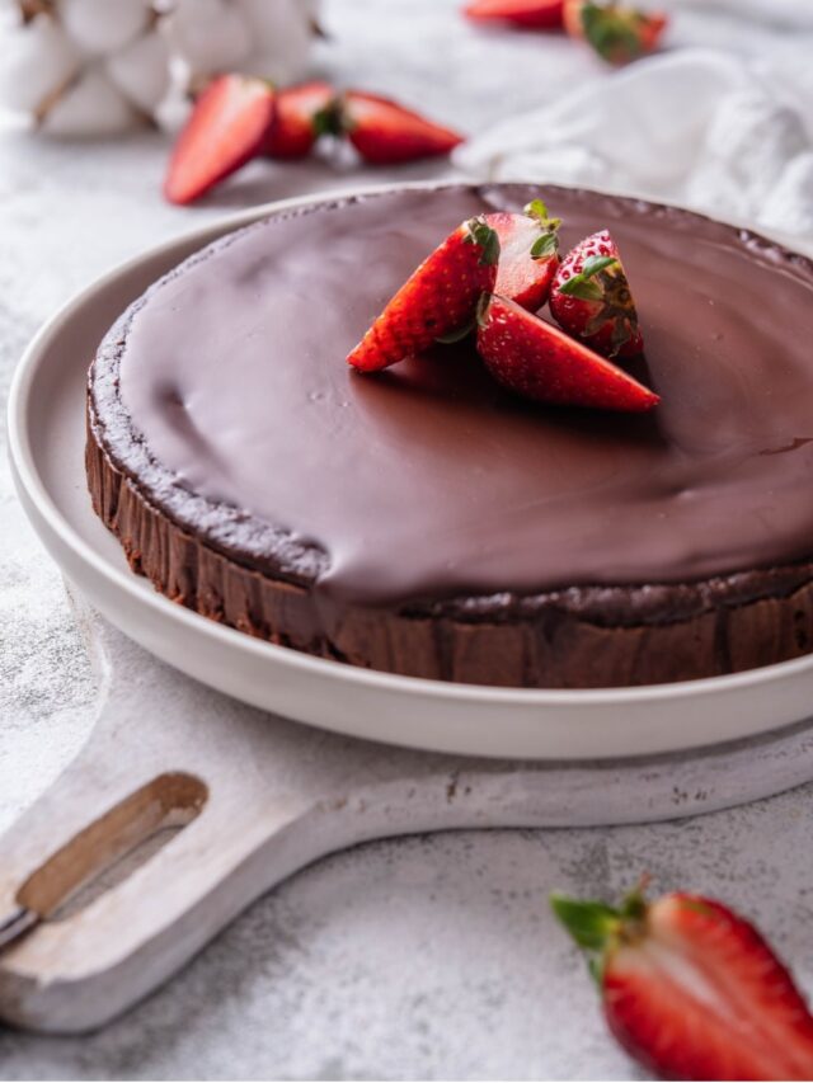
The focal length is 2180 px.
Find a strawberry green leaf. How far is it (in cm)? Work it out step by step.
Pixel: (586, 921)
Edges: (550, 902), (612, 935)
Span in the image = √((612 − 550)² + (935 − 902)²) = 70 px
True span ≈ 1.3 cm
Distance from the camera = focal length × true span / span in the image = 2180 × 1.3 / 70 = 40.5 cm
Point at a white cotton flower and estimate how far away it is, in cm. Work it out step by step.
Pixel: (90, 108)
Edges: (45, 117), (130, 103)
Span in the image = √((130 − 45)² + (117 − 103)²) = 86 px
True span ≈ 3.0 cm
Distance from the camera = focal length × true span / span in the image = 2180 × 3.0 / 86 = 76.0 cm
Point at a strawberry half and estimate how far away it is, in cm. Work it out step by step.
Pixel: (551, 362)
Edges: (478, 326), (649, 409)
Span in the image = √((649 − 478)² + (409 − 326)²) = 190 px
True span ≈ 4.1 cm
Distance from the camera = focal length × true span / span in the image = 2180 × 4.1 / 190 = 47.0 cm
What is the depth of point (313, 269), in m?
0.527
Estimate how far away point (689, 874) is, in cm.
44.3
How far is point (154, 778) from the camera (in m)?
0.436
